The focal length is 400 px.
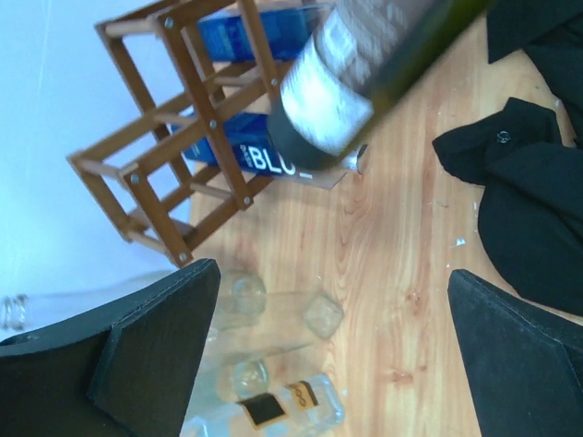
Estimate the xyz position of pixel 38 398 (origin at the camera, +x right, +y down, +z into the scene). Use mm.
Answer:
(-39, 28, 66)

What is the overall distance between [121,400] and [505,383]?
9.0cm

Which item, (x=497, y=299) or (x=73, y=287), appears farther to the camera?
(x=73, y=287)

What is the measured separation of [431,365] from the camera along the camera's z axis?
41.6 centimetres

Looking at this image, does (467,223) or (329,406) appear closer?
(467,223)

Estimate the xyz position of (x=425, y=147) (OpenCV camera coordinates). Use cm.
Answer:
(15.6, -8.2, 44.7)

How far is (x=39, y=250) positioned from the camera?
581 millimetres

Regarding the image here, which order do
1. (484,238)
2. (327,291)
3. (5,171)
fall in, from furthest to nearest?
(5,171), (327,291), (484,238)

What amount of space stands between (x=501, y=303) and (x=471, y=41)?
1.373 feet

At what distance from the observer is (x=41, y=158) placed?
22.91 inches

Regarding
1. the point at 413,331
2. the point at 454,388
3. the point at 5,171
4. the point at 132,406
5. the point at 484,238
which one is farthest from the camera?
the point at 5,171

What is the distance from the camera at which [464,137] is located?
40.9 centimetres

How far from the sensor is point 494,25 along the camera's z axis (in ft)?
1.301

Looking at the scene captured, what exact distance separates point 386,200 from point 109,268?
447mm

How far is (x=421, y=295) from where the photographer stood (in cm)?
43.2

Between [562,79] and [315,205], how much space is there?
1.033 ft

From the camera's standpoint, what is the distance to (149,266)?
70.2 centimetres

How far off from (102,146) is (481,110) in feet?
1.397

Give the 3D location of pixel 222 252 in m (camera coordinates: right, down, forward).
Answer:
(-0.108, 0.054, 0.656)

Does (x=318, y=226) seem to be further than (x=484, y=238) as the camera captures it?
Yes

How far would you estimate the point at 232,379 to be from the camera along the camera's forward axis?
1.914 feet

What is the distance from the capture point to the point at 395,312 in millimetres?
450

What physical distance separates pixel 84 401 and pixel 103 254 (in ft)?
2.042
